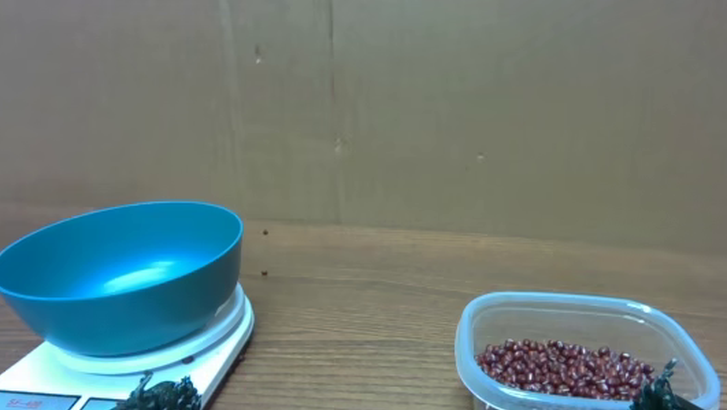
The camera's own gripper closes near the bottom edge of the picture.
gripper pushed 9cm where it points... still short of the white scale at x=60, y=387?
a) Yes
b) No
a
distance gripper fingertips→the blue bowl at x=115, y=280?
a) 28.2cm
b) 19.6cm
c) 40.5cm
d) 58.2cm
c
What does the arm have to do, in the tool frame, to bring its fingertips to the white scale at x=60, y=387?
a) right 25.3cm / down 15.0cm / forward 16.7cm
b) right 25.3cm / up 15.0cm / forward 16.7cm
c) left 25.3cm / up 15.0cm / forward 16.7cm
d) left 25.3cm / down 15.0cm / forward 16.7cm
d
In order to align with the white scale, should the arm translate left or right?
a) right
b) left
b
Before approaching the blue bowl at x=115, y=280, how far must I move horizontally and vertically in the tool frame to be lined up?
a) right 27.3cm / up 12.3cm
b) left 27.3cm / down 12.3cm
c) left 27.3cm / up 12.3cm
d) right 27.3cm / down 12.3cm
b
